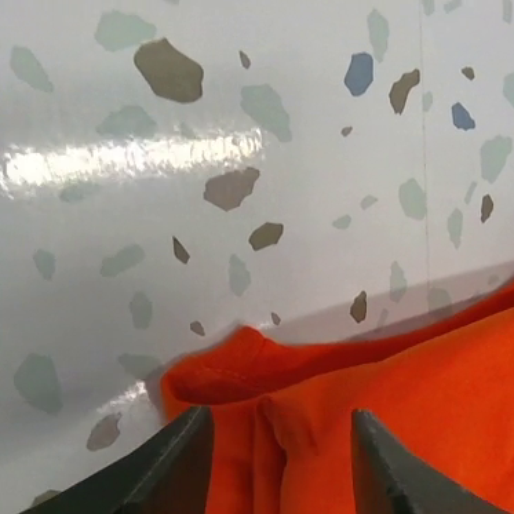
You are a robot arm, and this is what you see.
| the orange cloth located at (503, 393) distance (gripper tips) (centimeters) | 11.3 |
